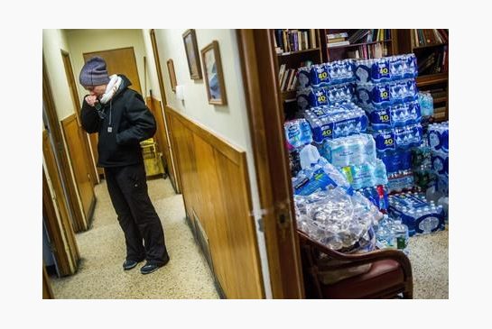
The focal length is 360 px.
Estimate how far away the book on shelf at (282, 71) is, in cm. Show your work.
Opposite edges: (282, 64), (279, 80)
Real size ≈ 17.0 cm
Size in the image = √((282 − 279)² + (80 − 64)²) = 16 px
Distance = focal length × real size / size in the image = 360 × 17.0 / 16 = 382.5 cm
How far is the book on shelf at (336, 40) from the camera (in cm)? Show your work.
Opposite edges: (327, 41), (345, 39)
Real size ≈ 18.7 cm
Size in the image = √((345 − 327)² + (41 − 39)²) = 18 px
Distance = focal length × real size / size in the image = 360 × 18.7 / 18 = 374.0 cm
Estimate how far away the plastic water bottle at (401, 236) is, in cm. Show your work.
Opposite edges: (400, 220), (403, 251)
Real size ≈ 20.0 cm
Size in the image = √((403 − 400)² + (251 − 220)²) = 31 px
Distance = focal length × real size / size in the image = 360 × 20.0 / 31 = 232.3 cm
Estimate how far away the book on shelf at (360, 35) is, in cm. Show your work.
Opposite edges: (350, 36), (370, 33)
Real size ≈ 22.2 cm
Size in the image = √((370 − 350)² + (36 − 33)²) = 20 px
Distance = focal length × real size / size in the image = 360 × 22.2 / 20 = 399.6 cm
